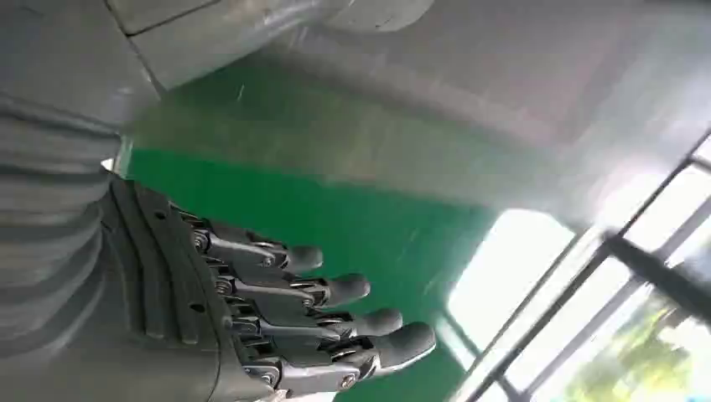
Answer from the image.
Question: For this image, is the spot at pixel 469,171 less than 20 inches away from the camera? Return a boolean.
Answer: True

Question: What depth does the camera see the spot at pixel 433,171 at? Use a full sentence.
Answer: The estimated depth of the spot at pixel 433,171 from the camera is 338 millimetres.

